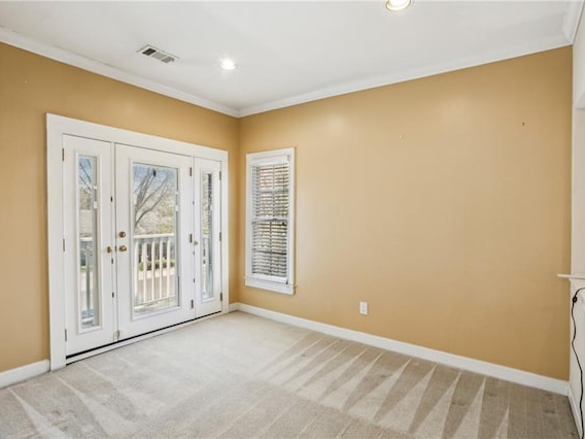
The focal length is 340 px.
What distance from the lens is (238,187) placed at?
4642 millimetres

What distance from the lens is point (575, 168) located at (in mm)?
2418

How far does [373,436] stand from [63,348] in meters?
2.65

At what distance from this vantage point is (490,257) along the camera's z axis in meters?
2.81

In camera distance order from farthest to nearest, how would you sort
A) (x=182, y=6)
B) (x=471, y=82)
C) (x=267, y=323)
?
1. (x=267, y=323)
2. (x=471, y=82)
3. (x=182, y=6)

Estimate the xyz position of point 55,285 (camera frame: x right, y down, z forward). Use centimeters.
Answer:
(-202, 57, 294)

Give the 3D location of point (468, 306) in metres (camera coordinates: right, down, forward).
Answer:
(1.53, 0.76, 2.92)

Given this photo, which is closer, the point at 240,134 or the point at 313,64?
the point at 313,64

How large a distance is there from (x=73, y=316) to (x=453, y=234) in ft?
11.4

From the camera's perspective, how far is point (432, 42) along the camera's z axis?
8.77 ft

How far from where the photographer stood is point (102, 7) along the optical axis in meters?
2.32

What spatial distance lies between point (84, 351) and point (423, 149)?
11.9 feet

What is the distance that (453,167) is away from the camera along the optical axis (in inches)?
117

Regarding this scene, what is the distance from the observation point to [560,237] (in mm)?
2531

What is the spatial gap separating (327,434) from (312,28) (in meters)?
2.79

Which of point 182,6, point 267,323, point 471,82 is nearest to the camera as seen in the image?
point 182,6

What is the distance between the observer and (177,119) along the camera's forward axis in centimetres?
391

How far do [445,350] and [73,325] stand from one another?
334 cm

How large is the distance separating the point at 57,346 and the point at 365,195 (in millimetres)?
3126

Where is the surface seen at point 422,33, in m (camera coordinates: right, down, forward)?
(0.99, -1.41, 2.55)

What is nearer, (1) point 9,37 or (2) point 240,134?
(1) point 9,37

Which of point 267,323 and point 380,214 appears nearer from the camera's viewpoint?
point 380,214

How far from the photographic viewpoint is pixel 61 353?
2.96 meters
